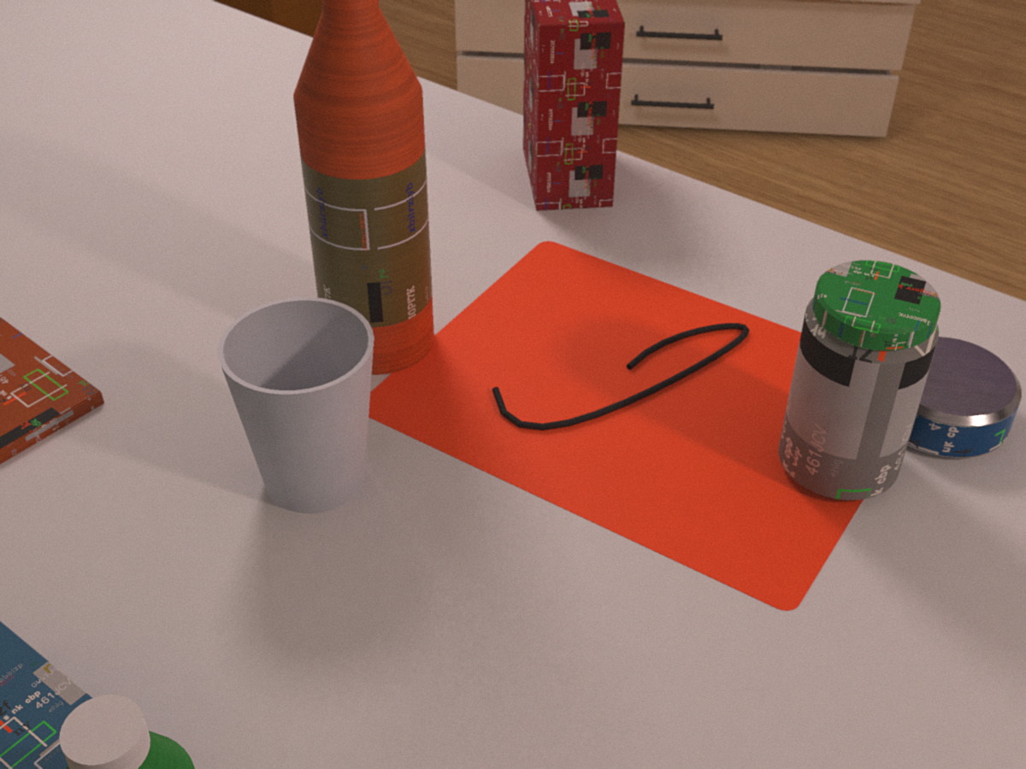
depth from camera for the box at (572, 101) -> 91.7 centimeters
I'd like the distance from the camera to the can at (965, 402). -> 75.3 centimeters
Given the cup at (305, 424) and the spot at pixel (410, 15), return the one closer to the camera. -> The cup at (305, 424)
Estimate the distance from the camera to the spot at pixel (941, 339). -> 79.9 centimeters
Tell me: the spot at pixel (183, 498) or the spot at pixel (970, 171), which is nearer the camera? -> The spot at pixel (183, 498)
